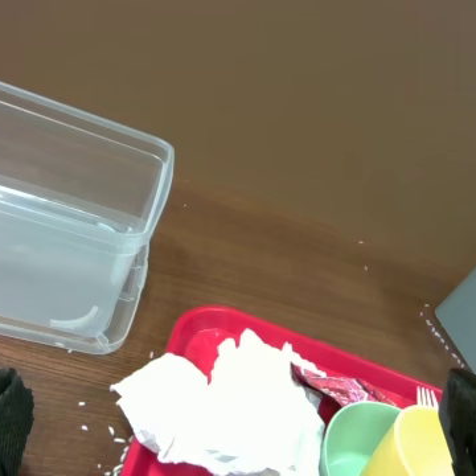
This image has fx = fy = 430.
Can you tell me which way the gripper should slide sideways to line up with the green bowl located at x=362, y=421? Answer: right
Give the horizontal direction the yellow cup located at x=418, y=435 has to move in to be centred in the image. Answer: left
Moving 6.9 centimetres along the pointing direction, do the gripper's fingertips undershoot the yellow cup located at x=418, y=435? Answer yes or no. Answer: yes
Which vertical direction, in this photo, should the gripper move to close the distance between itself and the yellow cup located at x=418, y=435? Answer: down
